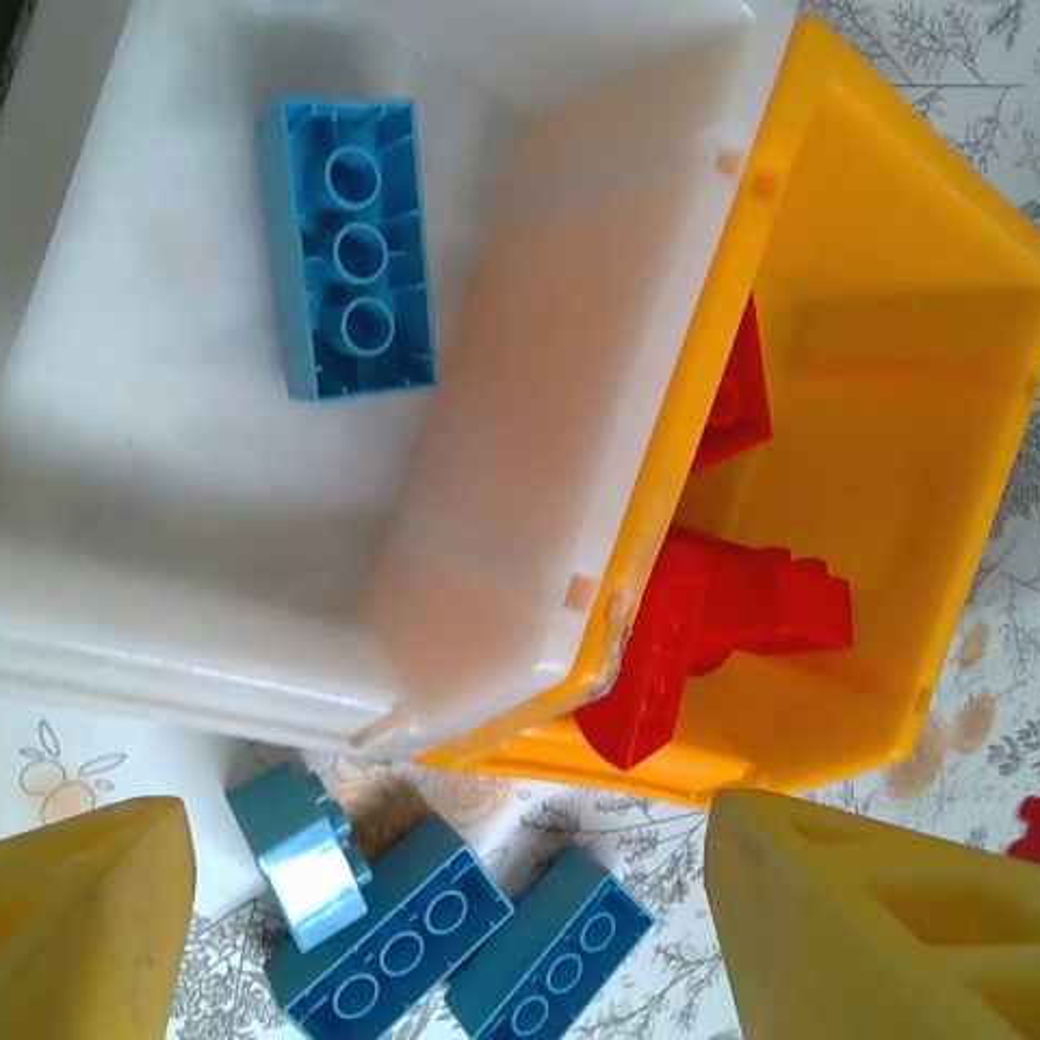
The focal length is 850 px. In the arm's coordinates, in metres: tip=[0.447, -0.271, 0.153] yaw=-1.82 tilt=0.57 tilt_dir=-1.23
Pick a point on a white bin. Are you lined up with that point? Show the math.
White bin: at (167, 564)
Going straight down, the gripper lands at: (236, 630)
Error right in the image ≈ -0.008 m
Error up in the image ≈ 0.009 m
Image right, in the arm's axes = (cos(yaw), sin(yaw)) = (cos(-1.82), sin(-1.82)) = (-0.247, -0.969)
Image up, in the arm's axes = (-sin(yaw), cos(yaw)) = (0.969, -0.247)
Move = error right × image right + error up × image up = -0.008 × (-0.247, -0.969) + 0.009 × (0.969, -0.247) = (0.011, 0.006) m
Target = tip + move = (0.447, -0.271) + (0.011, 0.006) = (0.458, -0.265) m
Length of the move = √(0.011² + 0.006²) = 0.013 m
Lined up (within 0.02 m)? 0.013 < 0.02, so yes
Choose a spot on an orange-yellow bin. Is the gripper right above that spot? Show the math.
Orange-yellow bin: at (904, 326)
Going straight down, the gripper lands at: (236, 630)
Error right in the image ≈ 0.197 m
Error up in the image ≈ 0.066 m
Image right, in the arm's axes = (cos(yaw), sin(yaw)) = (cos(-1.82), sin(-1.82)) = (-0.247, -0.969)
Image up, in the arm's axes = (-sin(yaw), cos(yaw)) = (0.969, -0.247)
Move = error right × image right + error up × image up = 0.197 × (-0.247, -0.969) + 0.066 × (0.969, -0.247) = (0.015, -0.207) m
Target = tip + move = (0.447, -0.271) + (0.015, -0.207) = (0.462, -0.478) m
Length of the move = √(0.015² + (-0.207)²) = 0.208 m
Lined up (within 0.02 m)? 0.208 ≥ 0.02, so no
